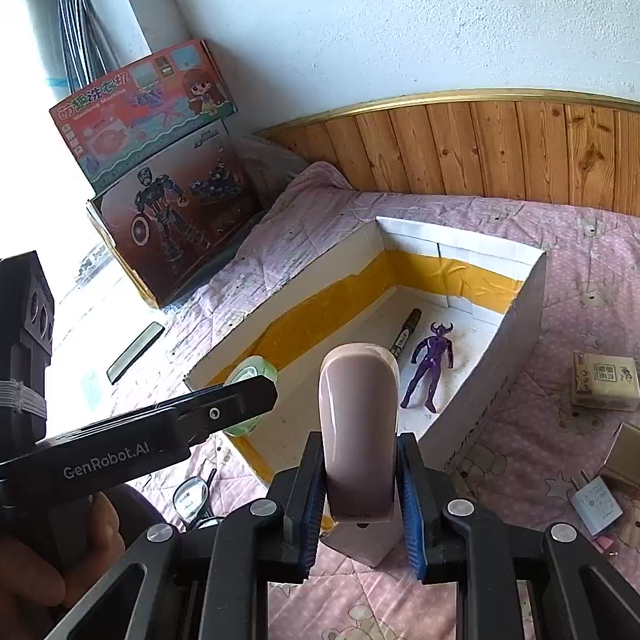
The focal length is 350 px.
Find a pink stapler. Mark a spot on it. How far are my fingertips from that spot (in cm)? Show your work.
Where the fingertips would meet: at (363, 448), depth ≈ 12.9 cm
Pink stapler: at (359, 428), depth ≈ 9.9 cm
Forward = object depth − fingertip depth = 9.9 − 12.9 = -3.0 cm
Right of the fingertips ≈ -0.1 cm
Down from the fingertips ≈ -1.5 cm
Total distance = √(forward² + right² + down²) = √((-3.0)² + (-0.1)² + (-1.5)²) = 3.4 cm
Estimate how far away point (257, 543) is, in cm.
6.8
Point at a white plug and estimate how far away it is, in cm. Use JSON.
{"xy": [593, 503], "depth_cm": 21.5}
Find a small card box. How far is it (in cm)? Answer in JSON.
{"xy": [607, 380], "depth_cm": 27.6}
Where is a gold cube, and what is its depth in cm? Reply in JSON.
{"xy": [635, 458], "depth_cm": 20.1}
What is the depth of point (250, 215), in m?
0.920
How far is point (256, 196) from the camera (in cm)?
92.0
